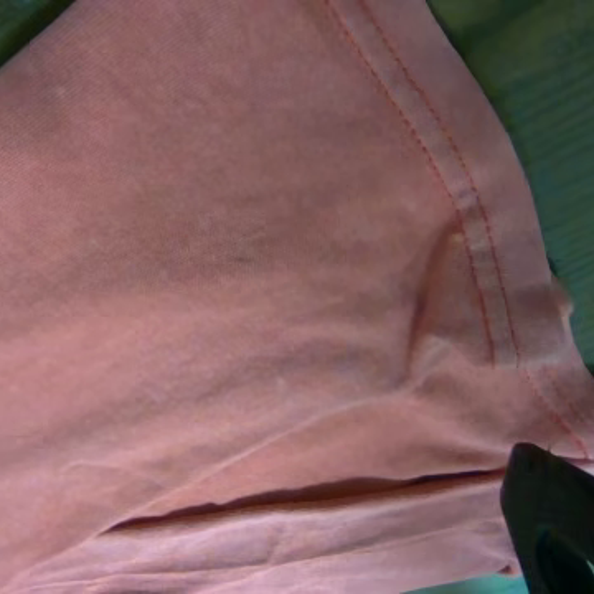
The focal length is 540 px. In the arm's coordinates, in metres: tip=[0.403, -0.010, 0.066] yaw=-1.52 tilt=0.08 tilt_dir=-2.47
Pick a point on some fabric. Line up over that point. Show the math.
Fabric: at (183, 289)
Where the gripper would land: (225, 288)
Gap right in the image ≈ -0.012 m
Gap up in the image ≈ 0.000 m
Image right, in the arm's axes = (cos(yaw), sin(yaw)) = (cos(-1.52), sin(-1.52)) = (0.051, -0.999)
Image up, in the arm's axes = (-sin(yaw), cos(yaw)) = (0.999, 0.051)
Move = gap right × image right + gap up × image up = -0.012 × (0.051, -0.999) + 0.000 × (0.999, 0.051) = (-0.001, 0.012) m
New position = tip + move = (0.403, -0.010) + (-0.001, 0.012) = (0.402, 0.002) m
Distance to move = √((-0.001)² + 0.012²) = 0.012 m
Already lined up (within 0.02 m)? 0.012 < 0.02, so yes
